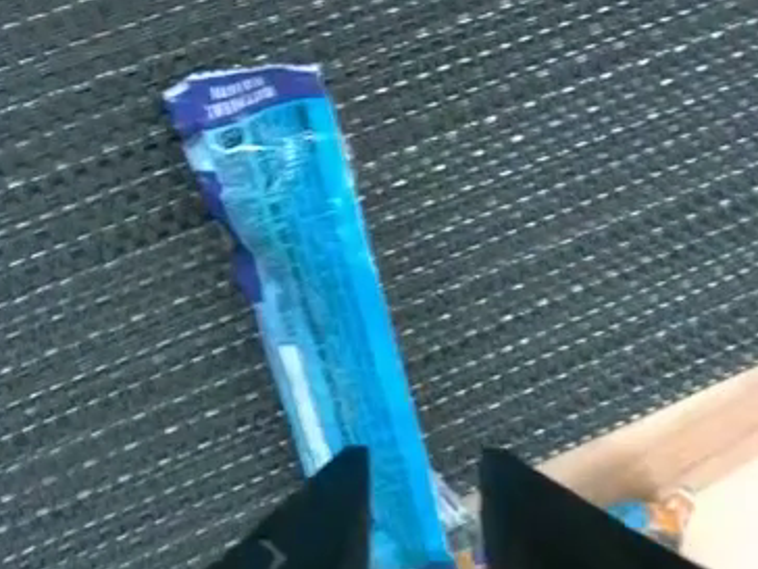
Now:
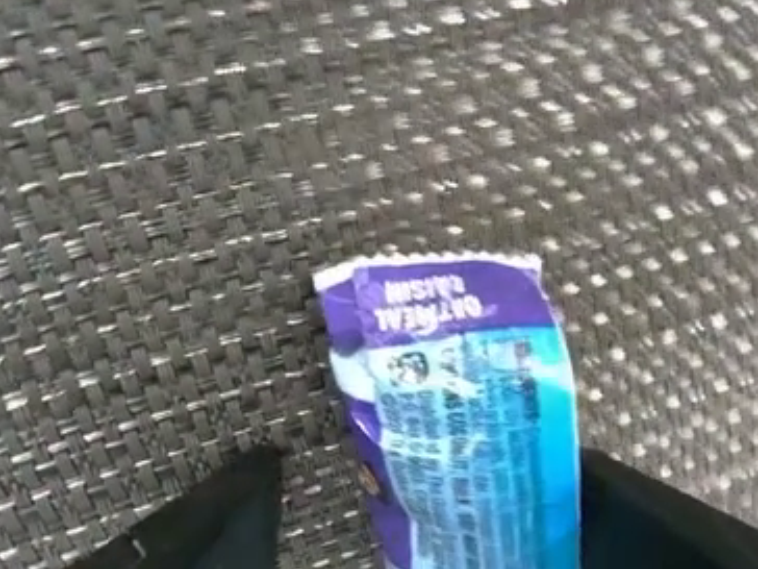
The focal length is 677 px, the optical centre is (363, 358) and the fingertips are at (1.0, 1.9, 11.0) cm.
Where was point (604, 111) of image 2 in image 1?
out of view
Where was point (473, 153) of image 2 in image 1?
out of view
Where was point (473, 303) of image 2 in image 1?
[268, 90]
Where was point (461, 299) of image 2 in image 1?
[260, 89]
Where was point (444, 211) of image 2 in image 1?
[250, 43]
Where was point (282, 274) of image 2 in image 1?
[139, 97]
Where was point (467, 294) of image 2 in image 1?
[264, 86]
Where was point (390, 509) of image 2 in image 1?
[243, 257]
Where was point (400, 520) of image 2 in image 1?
[250, 262]
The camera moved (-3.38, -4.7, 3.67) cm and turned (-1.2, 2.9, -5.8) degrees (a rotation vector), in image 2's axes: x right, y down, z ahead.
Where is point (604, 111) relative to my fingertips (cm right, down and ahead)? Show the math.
In image 1: out of view, so can't triangulate
Estimated depth ≈ 9.5 cm
Right of the camera = (x − centre x) × depth ÷ focal length = (604 − 363) × 9.5 ÷ 677 = 3.4 cm
Down from the camera = (y − centre y) × depth ÷ focal length = (111 − 358) × 9.5 ÷ 677 = -3.5 cm
From the fingertips = (right, down, depth) − fingertips = (3.4, -3.5, 9.5) − (1.0, 1.9, 11.0) = (2.4, -5.4, -1.5) cm
Would the fingertips close on that exact spot? no
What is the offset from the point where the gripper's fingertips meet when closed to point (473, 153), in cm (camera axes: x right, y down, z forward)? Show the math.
In image 1: out of view, so can't triangulate
Estimated depth ≈ 9.2 cm
Right of the camera = (x − centre x) × depth ÷ focal length = (473 − 363) × 9.2 ÷ 677 = 1.5 cm
Down from the camera = (y − centre y) × depth ÷ focal length = (153 − 358) × 9.2 ÷ 677 = -2.8 cm
From the fingertips = (right, down, depth) − fingertips = (1.5, -2.8, 9.2) − (1.0, 1.9, 11.0) = (0.5, -4.7, -1.8) cm
Would the fingertips close on that exact spot? no
